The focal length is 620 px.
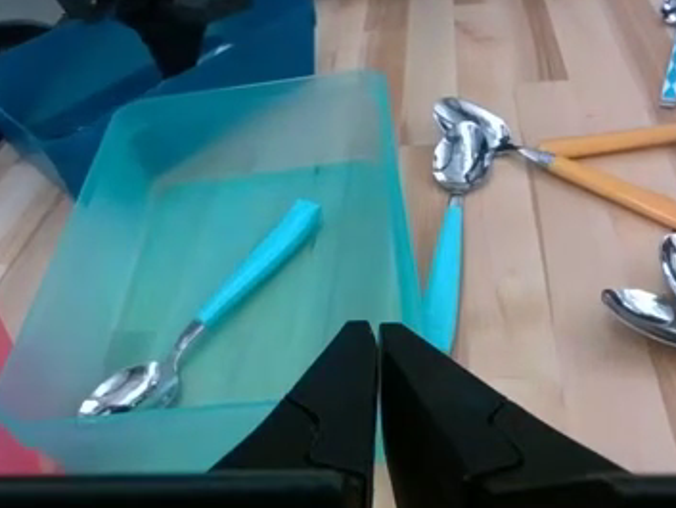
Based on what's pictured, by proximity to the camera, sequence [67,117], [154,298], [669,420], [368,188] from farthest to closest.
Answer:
[67,117], [368,188], [154,298], [669,420]

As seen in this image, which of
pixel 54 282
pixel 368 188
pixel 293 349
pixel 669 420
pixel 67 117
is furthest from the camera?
pixel 67 117

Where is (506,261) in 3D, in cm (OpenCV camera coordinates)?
(9.8, 0.4, 36.6)

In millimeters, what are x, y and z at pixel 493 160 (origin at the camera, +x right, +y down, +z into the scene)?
(107, -65, 434)

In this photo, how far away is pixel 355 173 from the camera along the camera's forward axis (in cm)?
44.1

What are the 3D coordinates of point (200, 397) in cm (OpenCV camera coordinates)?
(-7.3, 7.5, 32.4)

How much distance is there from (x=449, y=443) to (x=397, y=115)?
1.462 ft

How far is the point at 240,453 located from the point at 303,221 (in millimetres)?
336

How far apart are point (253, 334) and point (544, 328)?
0.516ft

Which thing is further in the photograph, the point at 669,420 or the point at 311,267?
the point at 311,267

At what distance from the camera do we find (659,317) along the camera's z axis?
1.004ft

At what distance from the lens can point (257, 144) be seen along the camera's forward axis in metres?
0.448

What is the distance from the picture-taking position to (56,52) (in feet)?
1.805

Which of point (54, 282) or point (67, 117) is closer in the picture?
point (54, 282)

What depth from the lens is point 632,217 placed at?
0.380 metres

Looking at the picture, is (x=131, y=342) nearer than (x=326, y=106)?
Yes

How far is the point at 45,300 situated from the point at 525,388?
9.40 inches

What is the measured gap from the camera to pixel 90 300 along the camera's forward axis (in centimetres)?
34.6

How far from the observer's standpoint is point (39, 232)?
441 millimetres

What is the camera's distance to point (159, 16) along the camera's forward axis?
466mm

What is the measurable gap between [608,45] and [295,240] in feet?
1.090

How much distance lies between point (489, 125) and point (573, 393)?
207mm

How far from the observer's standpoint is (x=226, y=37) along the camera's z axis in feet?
1.977
